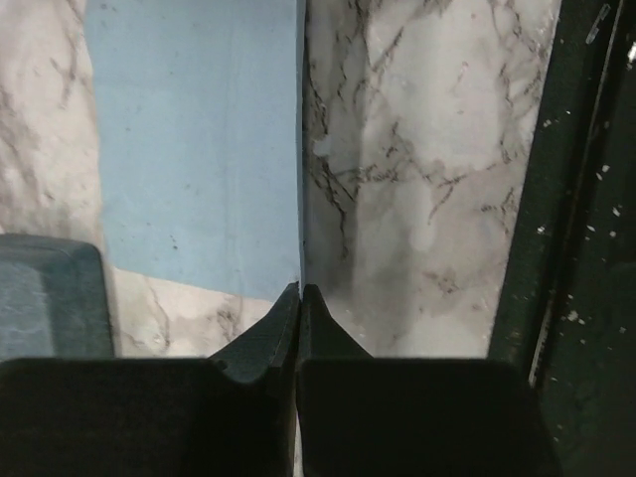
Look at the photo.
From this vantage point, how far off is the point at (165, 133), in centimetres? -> Looks like 16.6 cm.
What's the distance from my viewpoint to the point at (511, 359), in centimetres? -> The point at (511, 359) sits about 15.3 cm away.
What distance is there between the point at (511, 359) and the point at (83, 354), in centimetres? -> About 19.3 cm, straight-line.
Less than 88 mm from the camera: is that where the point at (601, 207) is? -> No
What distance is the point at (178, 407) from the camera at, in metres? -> About 0.032 m.
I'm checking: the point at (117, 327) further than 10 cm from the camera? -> Yes
